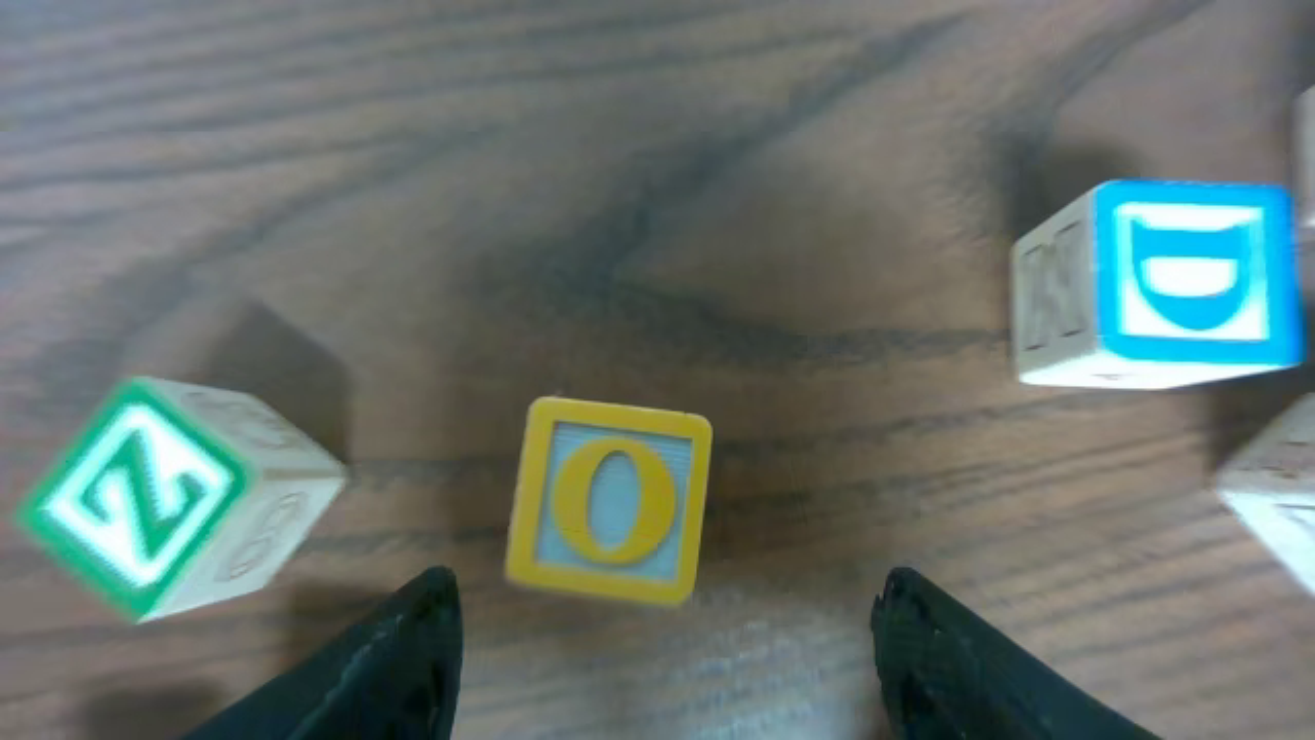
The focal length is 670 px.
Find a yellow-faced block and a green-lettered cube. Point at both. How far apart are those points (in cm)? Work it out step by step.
Yellow-faced block: pixel (605, 537), depth ~ 10.5 cm
Green-lettered cube: pixel (179, 502), depth ~ 10.8 cm
Gap in the image plane ~ 7.0 cm
Depth gap = 10.8 - 10.5 = 0.3 cm
Straight-line distance = sqrt(gap in the image plane**2 + depth gap**2) = sqrt(7.0**2 + 0.3**2) = 7.0 cm
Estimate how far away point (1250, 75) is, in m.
0.145
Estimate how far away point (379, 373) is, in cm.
14.2
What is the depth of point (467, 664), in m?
0.132
